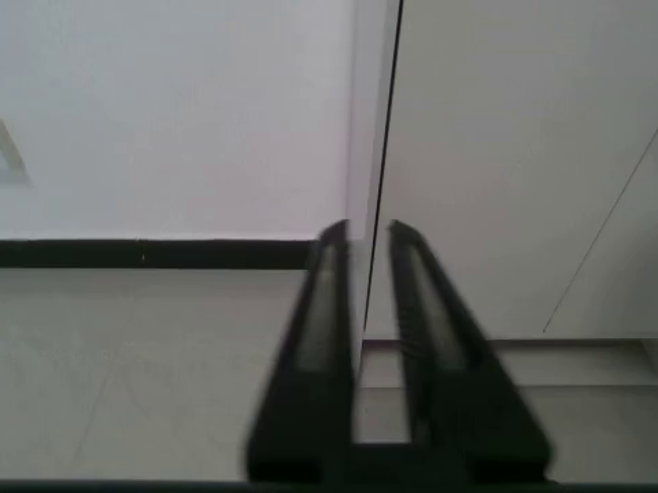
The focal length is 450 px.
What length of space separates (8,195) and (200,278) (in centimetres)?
29.5

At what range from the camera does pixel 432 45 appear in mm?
308

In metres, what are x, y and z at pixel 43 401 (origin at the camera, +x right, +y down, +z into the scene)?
(-0.366, 0.199, 0.565)

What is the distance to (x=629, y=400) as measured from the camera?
23.13 inches

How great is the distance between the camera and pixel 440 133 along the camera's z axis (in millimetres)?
351

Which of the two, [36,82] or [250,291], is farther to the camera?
[250,291]

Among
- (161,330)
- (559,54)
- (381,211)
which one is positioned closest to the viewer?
(559,54)

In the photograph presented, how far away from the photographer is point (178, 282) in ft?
2.331

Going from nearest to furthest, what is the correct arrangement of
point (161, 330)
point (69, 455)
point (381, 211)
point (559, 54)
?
point (559, 54) → point (381, 211) → point (69, 455) → point (161, 330)

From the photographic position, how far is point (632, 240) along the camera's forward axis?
0.423m

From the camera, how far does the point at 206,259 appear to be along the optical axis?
71.4cm

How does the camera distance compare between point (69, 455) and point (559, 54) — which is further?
point (69, 455)

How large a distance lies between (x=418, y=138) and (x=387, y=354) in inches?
13.09

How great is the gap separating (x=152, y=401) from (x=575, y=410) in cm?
54.9

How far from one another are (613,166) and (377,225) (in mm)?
206

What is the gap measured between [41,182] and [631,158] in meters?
0.710

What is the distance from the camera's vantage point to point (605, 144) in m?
0.362

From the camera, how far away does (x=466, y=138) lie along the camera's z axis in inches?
14.01

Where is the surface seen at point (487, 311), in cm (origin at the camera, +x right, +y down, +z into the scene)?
(17.7, 7.3, 49.5)

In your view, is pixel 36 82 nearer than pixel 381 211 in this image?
No

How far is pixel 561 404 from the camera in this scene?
22.88 inches

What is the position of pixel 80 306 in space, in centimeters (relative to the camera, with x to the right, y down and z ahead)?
(-37.7, 9.0, 67.3)

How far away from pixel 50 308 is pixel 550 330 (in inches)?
27.46
